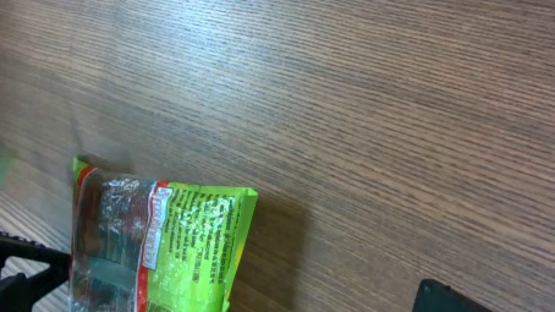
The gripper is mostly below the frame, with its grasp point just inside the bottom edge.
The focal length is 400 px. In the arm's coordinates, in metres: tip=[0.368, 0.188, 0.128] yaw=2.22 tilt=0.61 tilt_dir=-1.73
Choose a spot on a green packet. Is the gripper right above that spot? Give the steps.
Green packet: pixel (159, 236)
Going straight down, the gripper lands at: (332, 214)
Gap right in the picture ≈ -0.098 m
Gap up in the picture ≈ -0.017 m
Picture right, in the arm's axes = (cos(yaw), sin(yaw)) = (cos(2.22), sin(2.22)) = (-0.605, 0.797)
Picture up, in the arm's axes = (-sin(yaw), cos(yaw)) = (-0.797, -0.605)
Move = gap right * picture right + gap up * picture up = -0.098 * (-0.605, 0.797) + (-0.017) * (-0.797, -0.605) = (0.073, -0.068) m
Goal = tip + move = (0.368, 0.188) + (0.073, -0.068) = (0.441, 0.120) m
Length of the move = sqrt(0.073^2 + (-0.068)^2) = 0.100 m
Lined up (within 0.02 m)? 0.100 >= 0.02, so no
